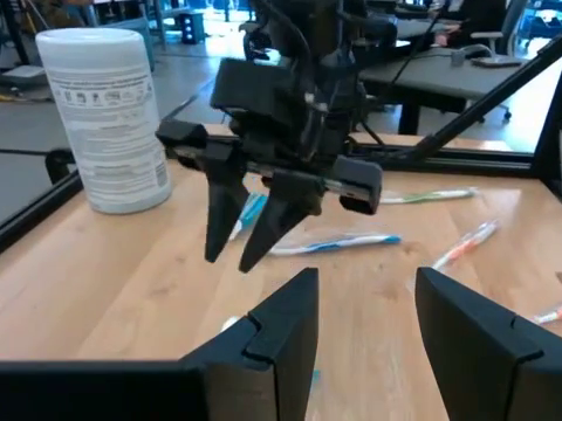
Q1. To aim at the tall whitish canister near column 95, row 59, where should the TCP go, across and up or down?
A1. 10 inches left; 3 inches up

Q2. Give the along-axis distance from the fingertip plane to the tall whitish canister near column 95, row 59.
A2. about 13 inches

